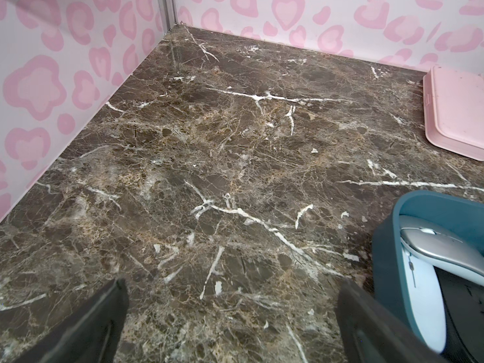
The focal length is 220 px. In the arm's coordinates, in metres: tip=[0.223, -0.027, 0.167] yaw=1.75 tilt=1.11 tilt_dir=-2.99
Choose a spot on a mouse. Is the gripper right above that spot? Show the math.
Mouse: pixel (432, 243)
Spot straight below the gripper: (223, 319)
Offset right in the picture ~ 0.213 m
Offset up in the picture ~ 0.057 m
Picture right, in the arm's axes = (cos(yaw), sin(yaw)) = (cos(1.75), sin(1.75)) = (-0.178, 0.984)
Picture up, in the arm's axes = (-sin(yaw), cos(yaw)) = (-0.984, -0.178)
Move = offset right * picture right + offset up * picture up = 0.213 * (-0.178, 0.984) + 0.057 * (-0.984, -0.178) = (-0.094, 0.199) m
Target = tip + move = (0.223, -0.027) + (-0.094, 0.199) = (0.129, 0.172) m
Distance to move = sqrt((-0.094)**2 + 0.199**2) = 0.220 m
Lined up (within 0.02 m)? 0.220 >= 0.02, so no
